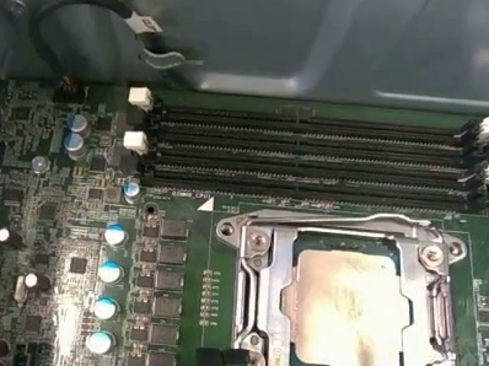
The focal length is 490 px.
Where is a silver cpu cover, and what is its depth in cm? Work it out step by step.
Pixel: (353, 318)
Opposite edges: (235, 311), (451, 318)
Span in pixels = sqrt((451 - 235)**2 + (318 - 311)**2) = 216 px
True span ~ 8.3 cm
Distance from the camera = focal length * true span / span in pixels = 490 * 8.3 / 216 = 18.8 cm
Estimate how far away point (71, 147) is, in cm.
20.4
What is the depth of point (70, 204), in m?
0.204
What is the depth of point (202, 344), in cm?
18.7
